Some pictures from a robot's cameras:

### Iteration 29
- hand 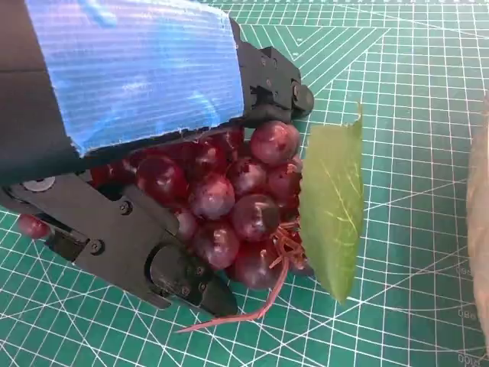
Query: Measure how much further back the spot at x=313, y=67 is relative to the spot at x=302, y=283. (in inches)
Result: roughly 2.8 inches

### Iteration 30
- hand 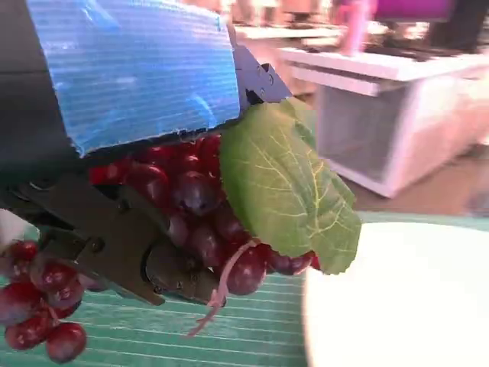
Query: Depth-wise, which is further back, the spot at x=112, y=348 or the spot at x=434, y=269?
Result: the spot at x=434, y=269
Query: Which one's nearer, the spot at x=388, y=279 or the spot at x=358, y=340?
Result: the spot at x=358, y=340
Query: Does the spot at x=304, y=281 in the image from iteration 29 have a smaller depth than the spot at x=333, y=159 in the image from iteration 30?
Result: yep
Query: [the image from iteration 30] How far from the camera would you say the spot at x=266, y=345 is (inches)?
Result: roughly 9.2 inches
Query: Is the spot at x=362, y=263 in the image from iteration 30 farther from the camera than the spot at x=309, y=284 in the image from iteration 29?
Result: yep
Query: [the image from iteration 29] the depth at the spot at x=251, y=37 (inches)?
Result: roughly 9.8 inches
